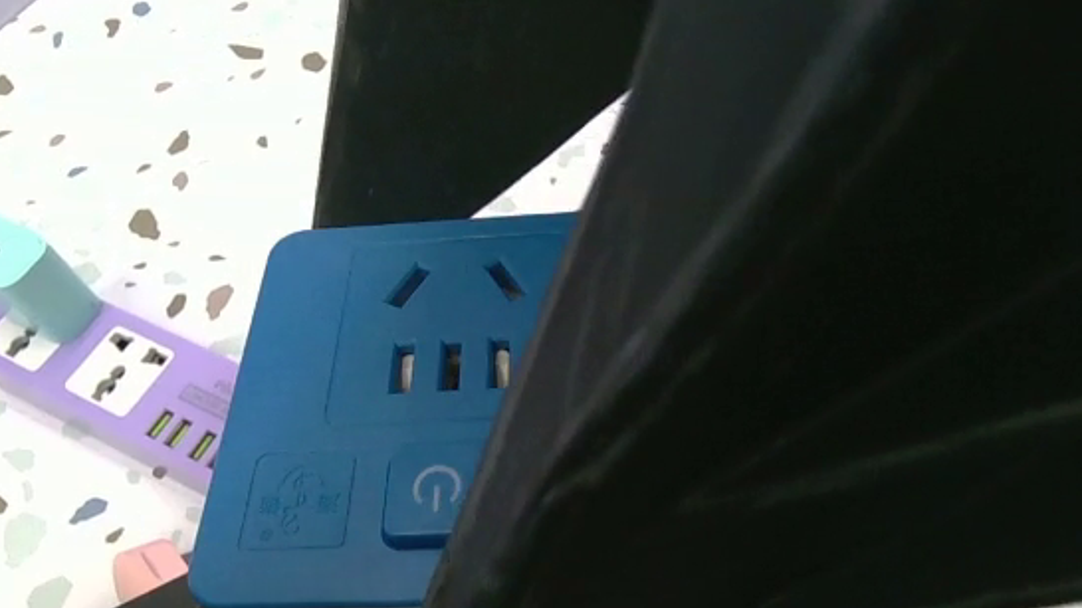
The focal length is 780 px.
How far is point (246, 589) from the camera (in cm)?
8.6
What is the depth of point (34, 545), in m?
0.32
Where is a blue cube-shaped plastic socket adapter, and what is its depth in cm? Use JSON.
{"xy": [391, 329], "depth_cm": 10.3}
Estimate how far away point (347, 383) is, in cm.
9.9
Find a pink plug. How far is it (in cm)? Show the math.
Location: (145, 567)
Edge pixels: (115, 580), (177, 553)
Apparent span = √((177 − 115)² + (580 − 553)²) = 68 px
Physical span ≈ 2.4 cm
Depth = focal length × physical span / apparent span = 780 × 2.4 / 68 = 27.5 cm
